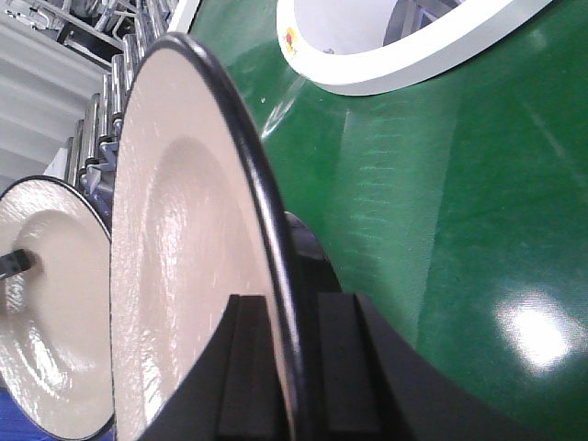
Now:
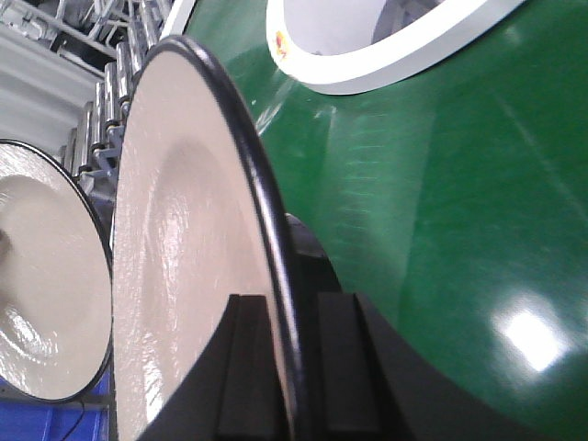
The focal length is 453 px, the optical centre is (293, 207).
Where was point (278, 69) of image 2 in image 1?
[289, 66]
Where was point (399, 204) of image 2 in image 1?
[417, 214]
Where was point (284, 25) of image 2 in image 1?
[295, 21]
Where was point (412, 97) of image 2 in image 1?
[432, 101]
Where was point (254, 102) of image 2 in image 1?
[263, 100]
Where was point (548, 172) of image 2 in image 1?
[580, 187]
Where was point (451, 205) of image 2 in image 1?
[474, 218]
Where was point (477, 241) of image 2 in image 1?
[502, 258]
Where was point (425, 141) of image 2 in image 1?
[446, 149]
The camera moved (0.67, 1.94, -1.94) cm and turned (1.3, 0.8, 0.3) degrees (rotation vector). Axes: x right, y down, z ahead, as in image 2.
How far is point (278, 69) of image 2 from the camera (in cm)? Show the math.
Match in image 1: (289, 66)
Lens distortion: small
Corrected for the turn = (289, 66) rotated by (-1.3, -0.8, -0.3) degrees = (282, 77)
Disparity in y = 77 - 69 = 8 px, too small to triangulate
Estimated depth: about 77.2 cm
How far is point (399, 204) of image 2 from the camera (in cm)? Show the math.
Match in image 1: (417, 214)
Lens distortion: small
Corrected for the turn = (417, 214) rotated by (-1.3, -0.8, -0.3) degrees = (410, 224)
Disparity in y = 224 - 204 = 20 px
Pixels from centre = 224 - 207 = 17 px
Depth = (focal length * move down - pixels from centre * move ahead) / disparity = (453 * 1.94 - 17 * (-1.94)) / 20 = (878.82 - (-32.98)) / 20 = 911.8 / 20 = 45.6 cm
